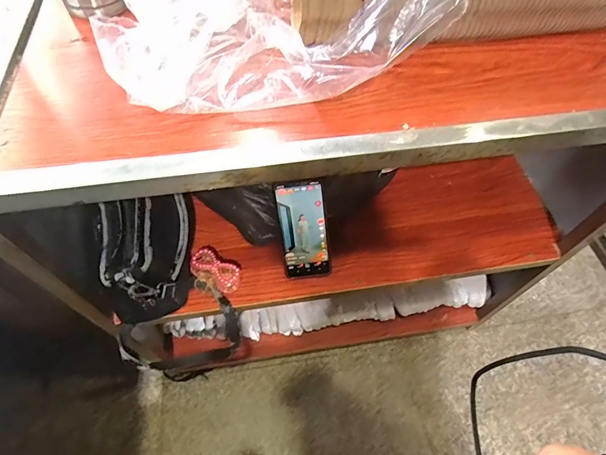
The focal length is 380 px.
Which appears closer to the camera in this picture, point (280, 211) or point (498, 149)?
point (498, 149)

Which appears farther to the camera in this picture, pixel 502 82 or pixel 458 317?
pixel 458 317

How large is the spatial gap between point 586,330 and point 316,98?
1073 mm

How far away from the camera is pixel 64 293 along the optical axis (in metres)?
0.47

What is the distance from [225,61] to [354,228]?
1.136ft

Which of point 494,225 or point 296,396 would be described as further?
point 296,396

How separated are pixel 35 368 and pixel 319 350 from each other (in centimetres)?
70.1

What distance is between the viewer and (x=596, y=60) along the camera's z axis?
1.432ft

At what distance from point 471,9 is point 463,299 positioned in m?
0.69

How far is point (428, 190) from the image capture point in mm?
756

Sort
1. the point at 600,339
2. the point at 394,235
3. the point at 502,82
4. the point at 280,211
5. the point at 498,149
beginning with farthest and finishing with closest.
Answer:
the point at 600,339 → the point at 394,235 → the point at 280,211 → the point at 502,82 → the point at 498,149

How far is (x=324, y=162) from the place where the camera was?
0.34 m

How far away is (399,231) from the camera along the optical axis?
0.66m

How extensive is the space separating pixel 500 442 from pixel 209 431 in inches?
26.75

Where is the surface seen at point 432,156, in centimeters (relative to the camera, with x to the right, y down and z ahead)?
(12.5, -6.8, 36.3)

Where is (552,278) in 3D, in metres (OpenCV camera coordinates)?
(0.739, 0.152, 1.117)

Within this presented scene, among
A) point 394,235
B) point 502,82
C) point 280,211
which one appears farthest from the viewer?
point 394,235

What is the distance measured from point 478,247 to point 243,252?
0.42 meters

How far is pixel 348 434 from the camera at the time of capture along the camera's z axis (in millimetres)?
871

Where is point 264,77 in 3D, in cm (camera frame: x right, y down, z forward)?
(-4.1, -15.7, 39.6)

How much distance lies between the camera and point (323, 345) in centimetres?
93.7

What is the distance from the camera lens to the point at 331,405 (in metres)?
0.89

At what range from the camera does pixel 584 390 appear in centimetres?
96.3
